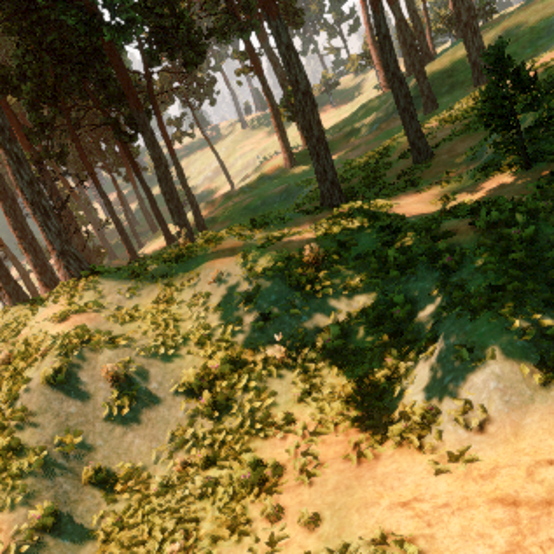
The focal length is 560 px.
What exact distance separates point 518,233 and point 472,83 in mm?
33078

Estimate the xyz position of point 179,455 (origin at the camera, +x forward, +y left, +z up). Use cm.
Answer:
(1225, 225, -405)

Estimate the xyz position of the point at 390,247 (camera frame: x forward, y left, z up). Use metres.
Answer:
(14.45, -2.75, 0.69)

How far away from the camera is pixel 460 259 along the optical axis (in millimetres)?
12392

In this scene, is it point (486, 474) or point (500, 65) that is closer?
point (486, 474)

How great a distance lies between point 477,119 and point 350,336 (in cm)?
1567

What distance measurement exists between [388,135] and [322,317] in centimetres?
3067

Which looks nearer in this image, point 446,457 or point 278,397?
point 446,457

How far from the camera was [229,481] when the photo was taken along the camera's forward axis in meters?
10.9

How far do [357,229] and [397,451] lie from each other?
24.4 ft

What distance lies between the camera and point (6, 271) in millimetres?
27798

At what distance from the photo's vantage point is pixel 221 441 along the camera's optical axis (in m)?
12.2

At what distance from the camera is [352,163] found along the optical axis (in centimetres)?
3375

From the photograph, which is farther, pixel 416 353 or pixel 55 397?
pixel 55 397

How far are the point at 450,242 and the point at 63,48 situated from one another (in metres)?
34.9

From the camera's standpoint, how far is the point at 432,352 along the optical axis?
10998 millimetres

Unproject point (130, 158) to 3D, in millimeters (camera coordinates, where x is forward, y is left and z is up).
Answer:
(41537, 11194, 8800)

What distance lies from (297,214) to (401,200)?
4.29 m

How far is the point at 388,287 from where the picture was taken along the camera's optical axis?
1369 cm

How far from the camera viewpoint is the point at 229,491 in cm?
1067

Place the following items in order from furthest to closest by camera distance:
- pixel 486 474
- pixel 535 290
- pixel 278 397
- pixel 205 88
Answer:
pixel 205 88 → pixel 278 397 → pixel 535 290 → pixel 486 474

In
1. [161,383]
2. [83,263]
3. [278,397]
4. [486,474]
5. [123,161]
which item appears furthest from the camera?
[123,161]

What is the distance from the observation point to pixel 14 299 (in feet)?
91.9
